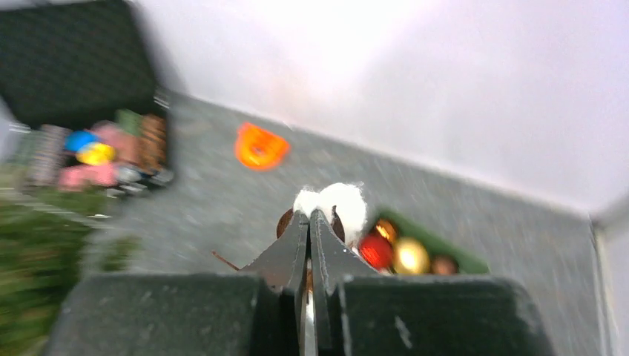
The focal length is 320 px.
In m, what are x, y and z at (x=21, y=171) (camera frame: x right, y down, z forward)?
(-0.530, -0.014, 0.578)

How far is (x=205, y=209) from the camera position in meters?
0.581

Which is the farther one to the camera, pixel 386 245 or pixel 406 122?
pixel 406 122

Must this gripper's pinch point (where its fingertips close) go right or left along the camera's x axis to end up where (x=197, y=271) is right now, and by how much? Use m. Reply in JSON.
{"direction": "left", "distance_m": 0.185}

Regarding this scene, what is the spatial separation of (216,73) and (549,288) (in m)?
0.715

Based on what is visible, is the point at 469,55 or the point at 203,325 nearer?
the point at 203,325

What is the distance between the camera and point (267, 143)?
2.129ft

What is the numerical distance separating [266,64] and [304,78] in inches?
3.07

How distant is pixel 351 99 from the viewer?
1.937 ft

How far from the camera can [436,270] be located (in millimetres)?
472

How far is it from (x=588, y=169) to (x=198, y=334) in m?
0.664

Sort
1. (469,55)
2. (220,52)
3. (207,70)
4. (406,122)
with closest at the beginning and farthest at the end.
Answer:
(469,55) → (406,122) → (220,52) → (207,70)

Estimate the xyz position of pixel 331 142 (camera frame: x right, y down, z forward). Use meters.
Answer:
(0.038, -0.078, 0.672)

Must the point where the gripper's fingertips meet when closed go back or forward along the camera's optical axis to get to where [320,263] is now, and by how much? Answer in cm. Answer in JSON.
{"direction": "back", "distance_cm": 6.5}

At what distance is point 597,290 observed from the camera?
0.496m

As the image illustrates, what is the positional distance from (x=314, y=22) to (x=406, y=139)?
26.9 centimetres

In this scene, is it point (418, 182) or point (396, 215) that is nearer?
point (396, 215)

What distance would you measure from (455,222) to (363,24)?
36.4 centimetres

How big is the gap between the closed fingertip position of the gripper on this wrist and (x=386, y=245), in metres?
0.350

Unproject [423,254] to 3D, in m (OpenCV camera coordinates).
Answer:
(0.166, 0.114, 0.480)

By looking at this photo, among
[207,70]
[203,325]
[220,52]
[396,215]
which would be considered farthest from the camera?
[207,70]

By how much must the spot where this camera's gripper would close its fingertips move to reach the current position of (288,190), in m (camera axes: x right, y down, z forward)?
(-0.044, 0.005, 0.453)

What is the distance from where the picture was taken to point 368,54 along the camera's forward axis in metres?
0.509

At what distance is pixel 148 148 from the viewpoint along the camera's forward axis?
2.027 ft

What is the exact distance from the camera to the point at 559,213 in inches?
22.51

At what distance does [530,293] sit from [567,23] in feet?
1.251

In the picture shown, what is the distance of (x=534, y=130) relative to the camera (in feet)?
1.631
